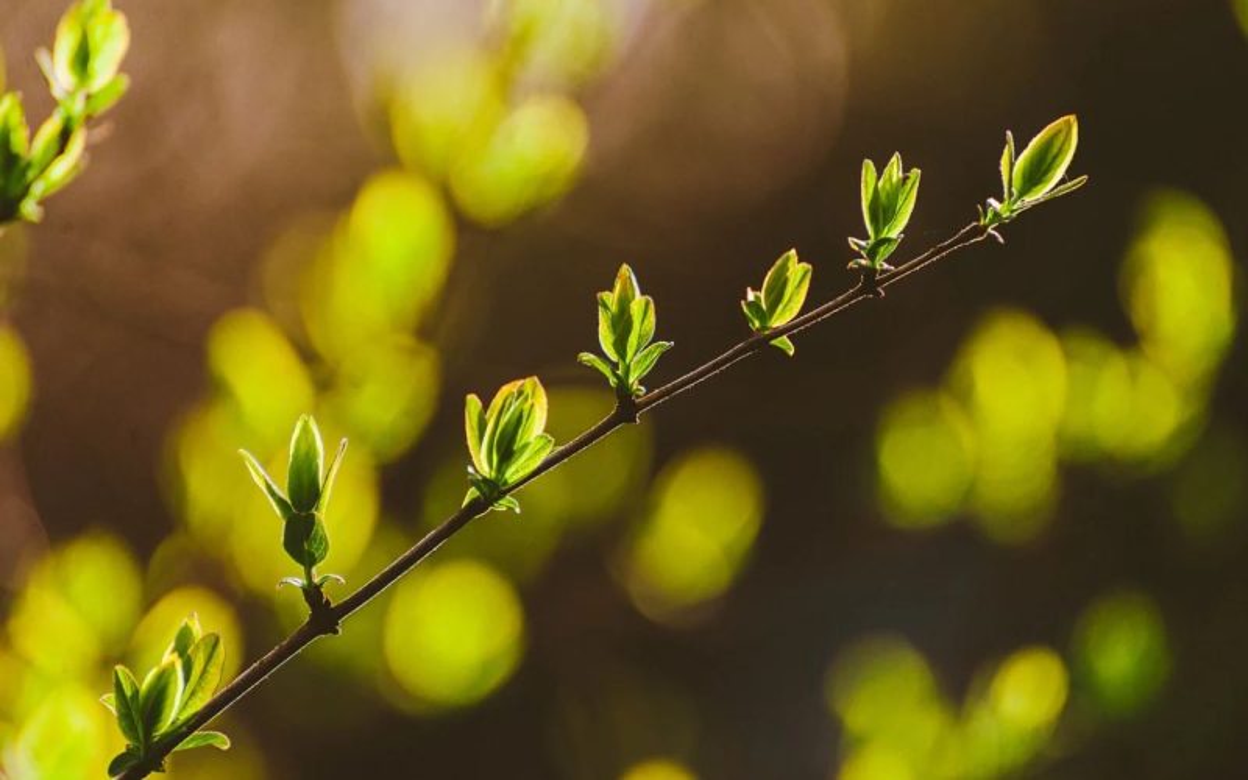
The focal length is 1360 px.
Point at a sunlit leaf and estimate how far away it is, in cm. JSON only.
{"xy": [1045, 159], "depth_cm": 14.7}
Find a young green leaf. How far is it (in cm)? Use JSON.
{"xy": [506, 440], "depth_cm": 14.3}
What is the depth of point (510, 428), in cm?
14.3
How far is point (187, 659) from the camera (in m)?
0.140
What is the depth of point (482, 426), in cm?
14.6
